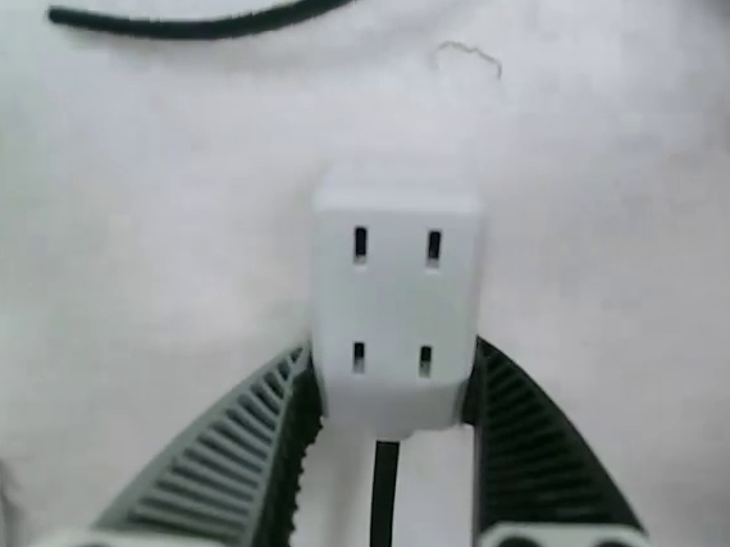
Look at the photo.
1. I'd like to know the width of the white outlet socket block at 398,224. Use metres.
About 0.029 m
2. From the image, estimate how long the white outlet socket block at 398,224 really is. Use metres.
About 0.054 m
3. What distance separates the white outlet socket block at 398,224 from the camera in metres?
About 0.096 m
